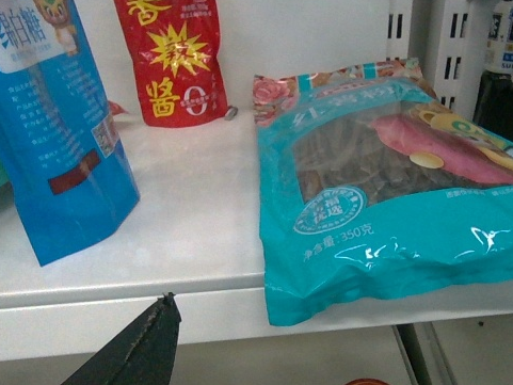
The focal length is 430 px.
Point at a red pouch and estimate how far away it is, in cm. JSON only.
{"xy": [170, 47], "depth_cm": 43.7}
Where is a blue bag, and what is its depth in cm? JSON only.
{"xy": [43, 102], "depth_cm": 22.4}
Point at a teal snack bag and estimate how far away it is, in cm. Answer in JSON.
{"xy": [420, 192], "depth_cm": 23.5}
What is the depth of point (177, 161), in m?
0.38
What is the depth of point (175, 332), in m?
0.10
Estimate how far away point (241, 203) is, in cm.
31.2
